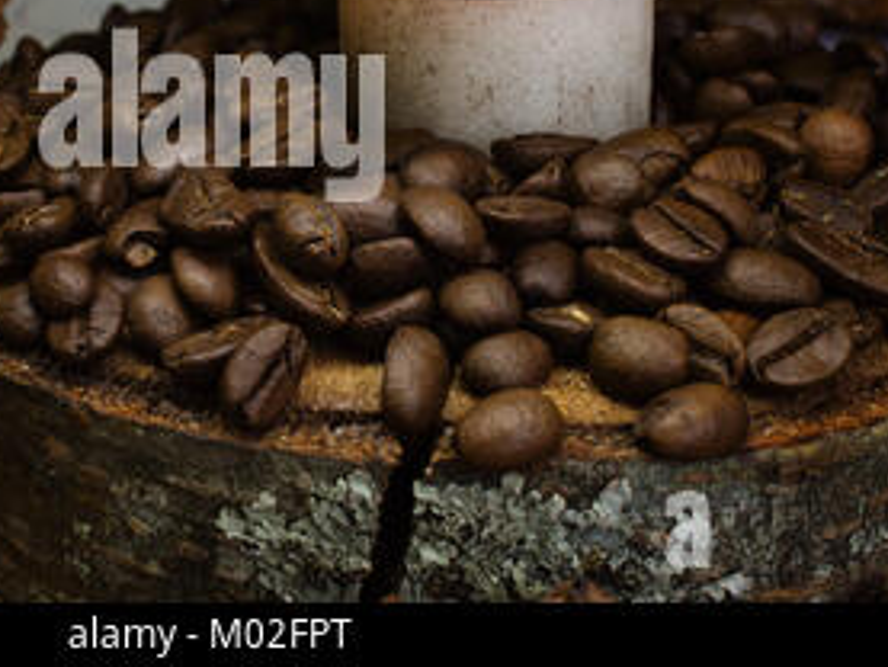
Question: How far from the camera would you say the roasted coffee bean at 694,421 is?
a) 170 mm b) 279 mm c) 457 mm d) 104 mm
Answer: b

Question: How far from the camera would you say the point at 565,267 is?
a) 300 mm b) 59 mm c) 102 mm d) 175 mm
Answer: a

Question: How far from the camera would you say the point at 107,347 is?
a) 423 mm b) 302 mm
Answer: b

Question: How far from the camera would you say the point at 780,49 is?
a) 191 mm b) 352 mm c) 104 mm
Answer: b

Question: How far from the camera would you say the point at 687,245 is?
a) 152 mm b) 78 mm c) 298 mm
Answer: c

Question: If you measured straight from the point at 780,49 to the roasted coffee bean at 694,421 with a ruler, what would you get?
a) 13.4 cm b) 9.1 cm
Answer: b

